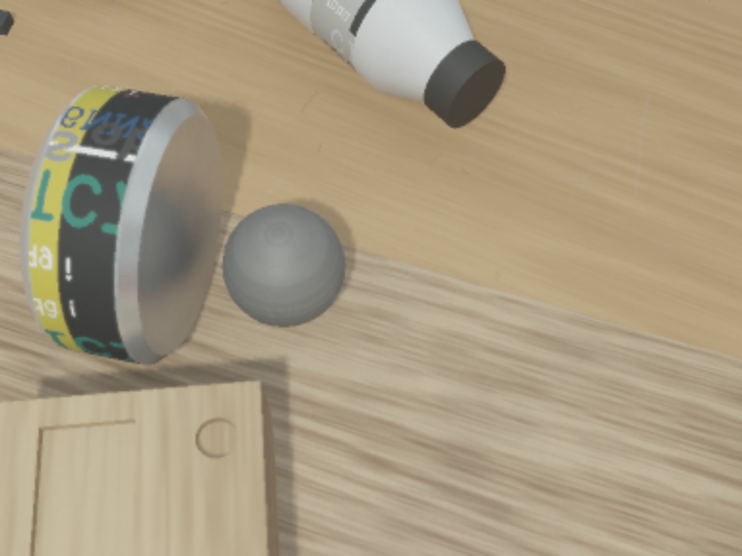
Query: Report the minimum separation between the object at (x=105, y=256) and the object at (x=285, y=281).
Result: 0.8 centimetres
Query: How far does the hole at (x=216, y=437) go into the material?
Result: 0.4 centimetres
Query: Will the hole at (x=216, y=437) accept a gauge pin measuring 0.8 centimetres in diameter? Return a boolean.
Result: true
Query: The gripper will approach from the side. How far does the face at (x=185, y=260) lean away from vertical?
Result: 0 degrees
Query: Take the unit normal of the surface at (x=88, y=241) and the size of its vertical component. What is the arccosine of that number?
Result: 37 degrees
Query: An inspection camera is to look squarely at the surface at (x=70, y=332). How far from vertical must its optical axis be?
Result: 82 degrees
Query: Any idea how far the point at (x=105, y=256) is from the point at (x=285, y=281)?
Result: 6.1 centimetres
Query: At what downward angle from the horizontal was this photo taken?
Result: 61 degrees
